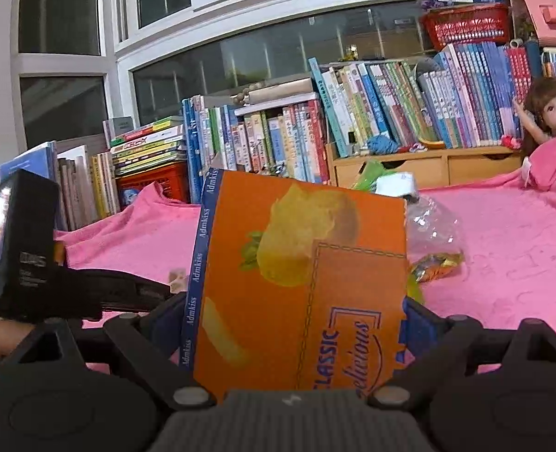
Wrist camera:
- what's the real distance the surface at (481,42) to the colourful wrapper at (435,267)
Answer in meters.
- 0.614m
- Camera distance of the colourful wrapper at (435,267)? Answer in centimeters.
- 31.6cm
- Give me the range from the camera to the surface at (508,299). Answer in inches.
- 10.0in
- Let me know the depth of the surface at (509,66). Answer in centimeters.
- 58.0cm
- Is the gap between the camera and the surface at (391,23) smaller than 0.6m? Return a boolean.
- false
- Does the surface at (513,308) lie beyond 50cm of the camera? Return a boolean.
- false
